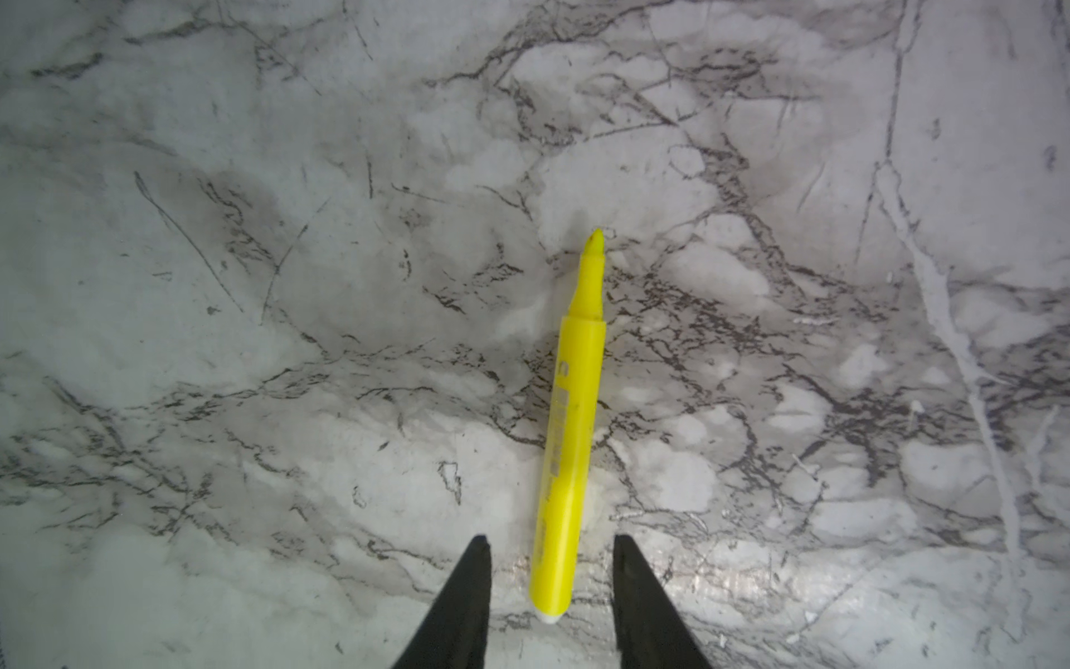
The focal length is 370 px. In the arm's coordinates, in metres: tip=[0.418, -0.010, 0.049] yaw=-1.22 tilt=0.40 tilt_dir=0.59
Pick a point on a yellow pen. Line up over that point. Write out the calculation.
Yellow pen: at (569, 441)
Going straight down, the gripper lands at: (555, 501)
Offset right in the picture ≈ 0.005 m
Offset up in the picture ≈ 0.019 m
Picture right, in the arm's axes = (cos(yaw), sin(yaw)) = (cos(-1.22), sin(-1.22)) = (0.344, -0.939)
Picture up, in the arm's axes = (-sin(yaw), cos(yaw)) = (0.939, 0.344)
Move = offset right × picture right + offset up × picture up = 0.005 × (0.344, -0.939) + 0.019 × (0.939, 0.344) = (0.020, 0.002) m
New position = tip + move = (0.418, -0.010) + (0.020, 0.002) = (0.438, -0.008) m
Length of the move = √(0.020² + 0.002²) = 0.02010 m
Lined up to begin with (within 0.02 m)? 0.02010 ≥ 0.02, so no
